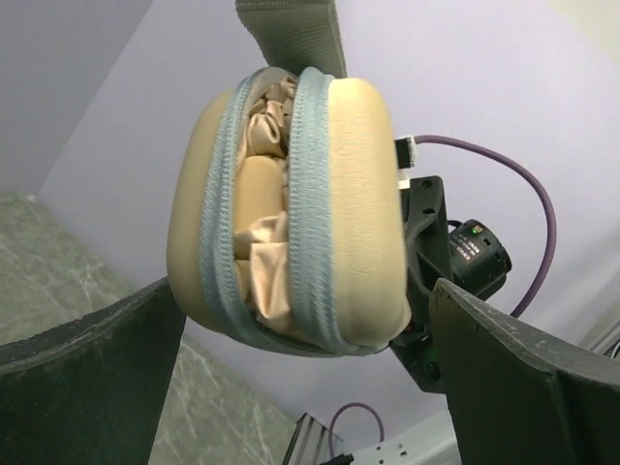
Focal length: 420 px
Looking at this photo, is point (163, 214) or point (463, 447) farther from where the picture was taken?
point (163, 214)
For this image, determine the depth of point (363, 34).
approx. 725 mm
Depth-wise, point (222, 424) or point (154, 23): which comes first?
point (222, 424)
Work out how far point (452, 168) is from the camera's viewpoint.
approx. 739 mm
